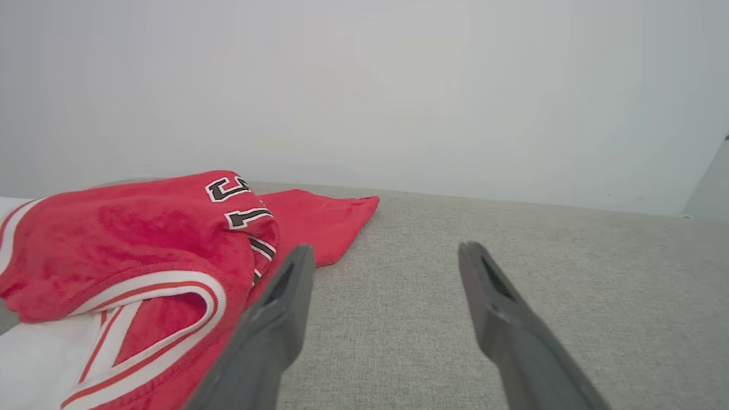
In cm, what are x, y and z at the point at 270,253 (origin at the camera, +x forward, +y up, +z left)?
(28.2, -3.7, 7.1)

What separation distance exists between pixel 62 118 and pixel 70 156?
0.068 metres

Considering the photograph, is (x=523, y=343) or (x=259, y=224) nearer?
(x=523, y=343)

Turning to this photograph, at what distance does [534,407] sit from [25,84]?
0.775 metres

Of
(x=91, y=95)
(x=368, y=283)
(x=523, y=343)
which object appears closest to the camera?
(x=523, y=343)

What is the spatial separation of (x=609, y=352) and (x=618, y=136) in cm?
50.0

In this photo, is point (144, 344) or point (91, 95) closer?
point (144, 344)

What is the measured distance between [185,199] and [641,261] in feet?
1.402

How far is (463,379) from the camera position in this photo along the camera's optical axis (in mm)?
238

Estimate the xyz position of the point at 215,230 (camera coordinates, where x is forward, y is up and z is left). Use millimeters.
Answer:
(258, -17, 102)

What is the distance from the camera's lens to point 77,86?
0.574 metres

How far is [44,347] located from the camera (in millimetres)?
231

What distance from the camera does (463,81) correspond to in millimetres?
567

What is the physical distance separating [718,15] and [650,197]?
0.329 metres

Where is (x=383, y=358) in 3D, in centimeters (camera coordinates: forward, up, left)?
(25.1, -10.4, -1.3)

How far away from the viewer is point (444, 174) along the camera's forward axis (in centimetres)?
65.2

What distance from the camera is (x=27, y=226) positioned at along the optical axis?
0.245m

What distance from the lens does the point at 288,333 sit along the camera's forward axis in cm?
8.8

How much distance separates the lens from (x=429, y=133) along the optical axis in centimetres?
61.2

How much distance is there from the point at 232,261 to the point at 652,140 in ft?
2.373

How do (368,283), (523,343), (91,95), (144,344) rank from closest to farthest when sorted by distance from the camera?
1. (523,343)
2. (144,344)
3. (368,283)
4. (91,95)

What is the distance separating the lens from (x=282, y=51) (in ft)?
1.786

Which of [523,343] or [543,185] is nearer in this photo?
[523,343]
